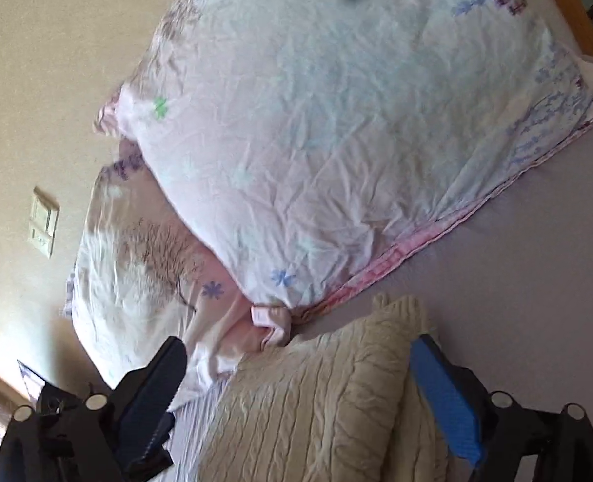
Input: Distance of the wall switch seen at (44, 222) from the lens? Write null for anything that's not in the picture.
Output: 48.2 cm
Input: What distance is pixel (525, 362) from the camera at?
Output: 12.3 cm
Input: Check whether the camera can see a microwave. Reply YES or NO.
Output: NO
